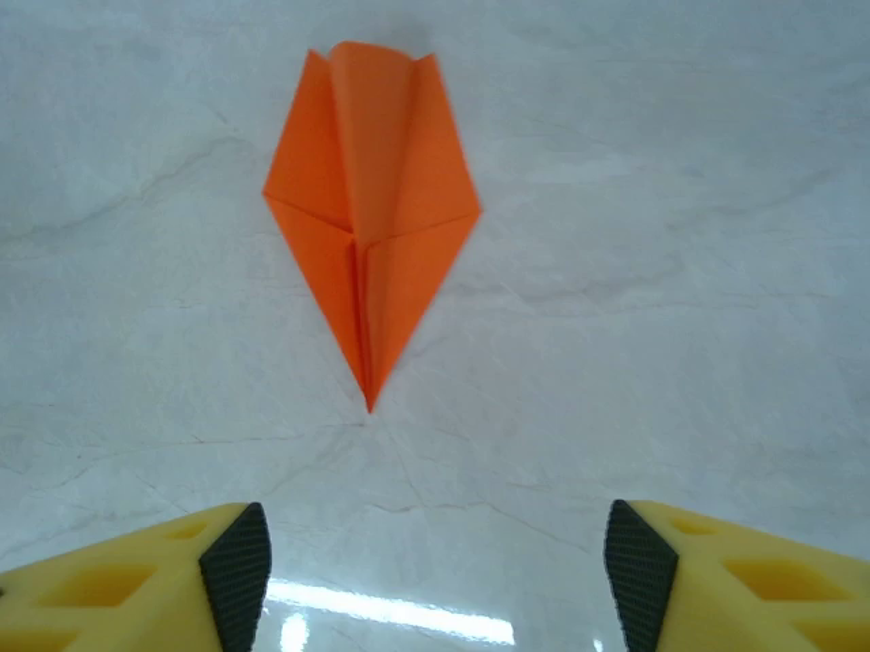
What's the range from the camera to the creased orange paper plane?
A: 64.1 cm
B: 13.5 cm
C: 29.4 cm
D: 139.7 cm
C
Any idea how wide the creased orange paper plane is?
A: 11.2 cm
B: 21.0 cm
A
